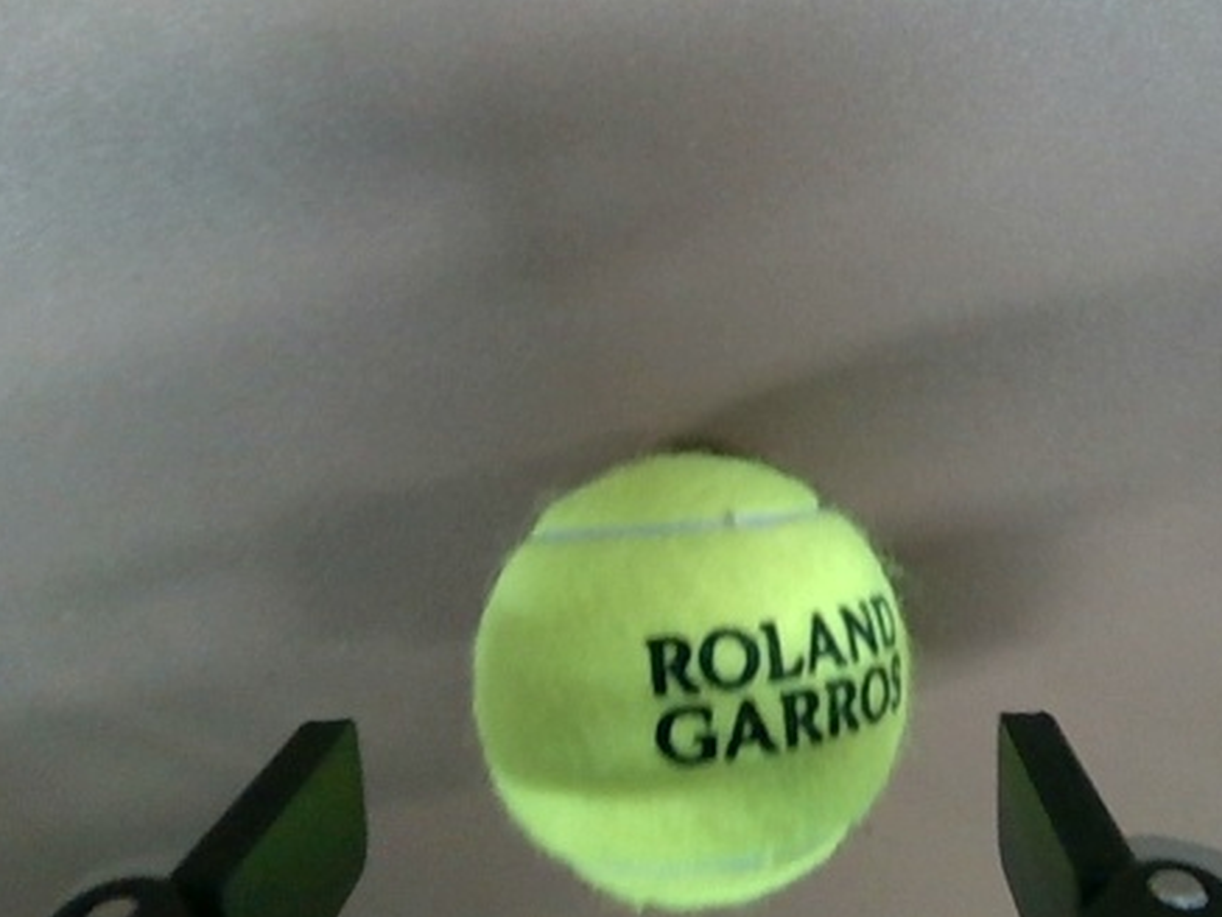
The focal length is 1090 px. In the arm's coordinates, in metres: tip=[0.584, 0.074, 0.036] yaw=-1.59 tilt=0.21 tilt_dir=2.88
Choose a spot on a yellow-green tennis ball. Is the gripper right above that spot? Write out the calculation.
Yellow-green tennis ball: pixel (694, 644)
Going straight down, the gripper lands at: (681, 742)
Gap right in the image ≈ 0.004 m
Gap up in the image ≈ 0.023 m
Image right, in the arm's axes = (cos(yaw), sin(yaw)) = (cos(-1.59), sin(-1.59)) = (-0.019, -1.000)
Image up, in the arm's axes = (-sin(yaw), cos(yaw)) = (1.000, -0.019)
Move = gap right * image right + gap up * image up = 0.004 * (-0.019, -1.000) + 0.023 * (1.000, -0.019) = (0.023, -0.004) m
New position = tip + move = (0.584, 0.074) + (0.023, -0.004) = (0.607, 0.070) m
Length of the move = sqrt(0.023^2 + (-0.004)^2) = 0.023 m
Lined up (within 0.02 m)? 0.023 >= 0.02, so no
